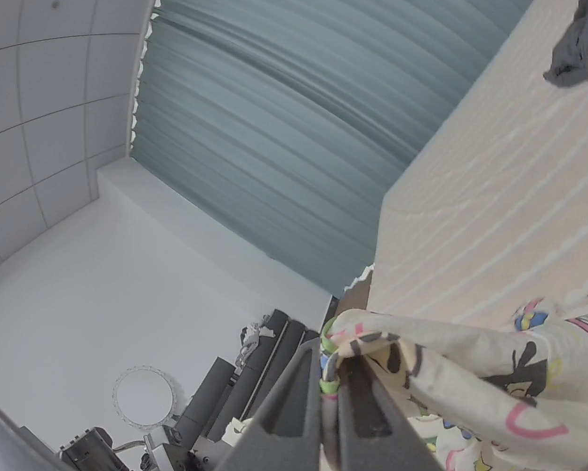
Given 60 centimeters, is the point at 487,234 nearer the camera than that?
yes
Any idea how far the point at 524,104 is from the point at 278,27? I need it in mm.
roughly 1568 millimeters
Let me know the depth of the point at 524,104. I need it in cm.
roughly 42.6 centimeters
